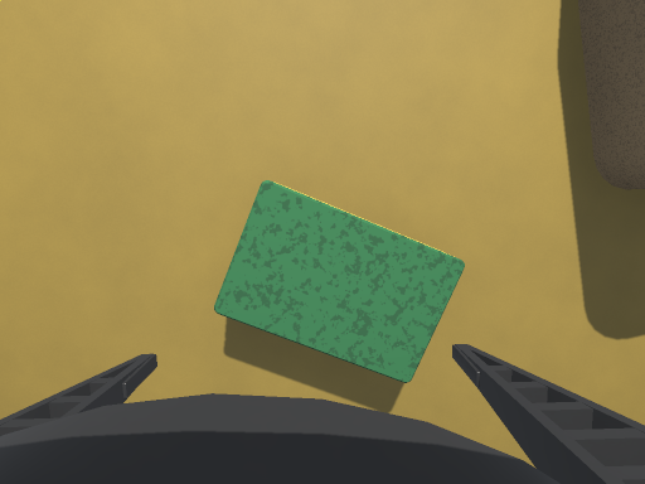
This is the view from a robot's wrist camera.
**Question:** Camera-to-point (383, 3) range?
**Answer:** 16.9 centimetres

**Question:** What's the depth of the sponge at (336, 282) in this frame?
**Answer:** 15.7 centimetres

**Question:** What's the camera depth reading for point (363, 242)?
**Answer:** 15.4 centimetres

